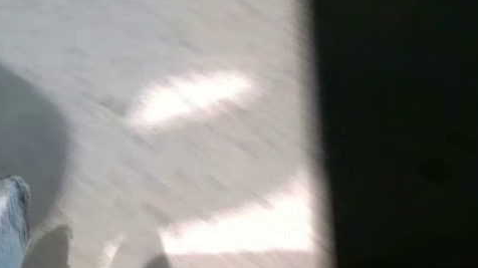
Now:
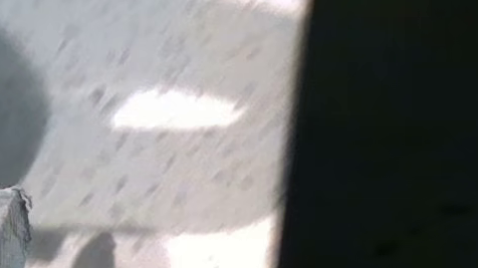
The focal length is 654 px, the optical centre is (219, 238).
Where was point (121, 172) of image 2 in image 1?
[151, 170]
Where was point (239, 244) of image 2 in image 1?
[282, 210]
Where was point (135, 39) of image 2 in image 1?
[137, 40]
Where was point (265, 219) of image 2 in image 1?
[303, 178]
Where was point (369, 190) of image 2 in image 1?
[405, 120]
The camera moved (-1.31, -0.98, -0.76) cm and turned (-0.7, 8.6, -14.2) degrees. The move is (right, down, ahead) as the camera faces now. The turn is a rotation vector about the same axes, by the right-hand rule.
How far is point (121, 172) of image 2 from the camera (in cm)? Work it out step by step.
Match in image 1: (151, 170)
Lens distortion: small
Without the rotation = (151, 170) rotated by (0.7, -8.6, 14.2) degrees = (71, 133)
Disparity in x = 71 − 121 = -50 px
Pixels from centre = 71 − 219 = -148 px
Depth = (focal length × move right − pixels from centre × move ahead) ÷ disparity = (654 × (-1.31) − (-148) × (-0.76)) ÷ (-50) = (-856.74 − 112.48) ÷ (-50) = -969.22 ÷ (-50) = 19.4 cm
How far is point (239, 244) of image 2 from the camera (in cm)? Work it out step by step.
Match in image 1: (282, 210)
Lens distortion: small
Without the rotation = (282, 210) rotated by (0.7, -8.6, 14.2) degrees = (191, 206)
Disparity in x = 191 − 239 = -48 px
Pixels from centre = 191 − 219 = -28 px
Depth = (focal length × move right − pixels from centre × move ahead) ÷ disparity = (654 × (-1.31) − (-28) × (-0.76)) ÷ (-48) = (-856.74 − 21.28) ÷ (-48) = -878.02 ÷ (-48) = 18.3 cm
